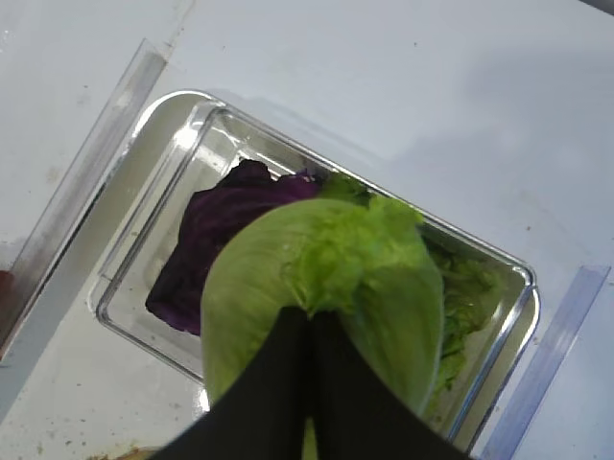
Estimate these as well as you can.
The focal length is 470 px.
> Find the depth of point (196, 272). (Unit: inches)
10.3 inches
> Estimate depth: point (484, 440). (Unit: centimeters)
27.4 centimeters
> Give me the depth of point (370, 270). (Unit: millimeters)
121 millimeters
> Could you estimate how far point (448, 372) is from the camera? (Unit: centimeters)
25.1 centimeters
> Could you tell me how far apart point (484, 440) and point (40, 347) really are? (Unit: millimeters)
276 millimeters
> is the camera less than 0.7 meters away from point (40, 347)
yep
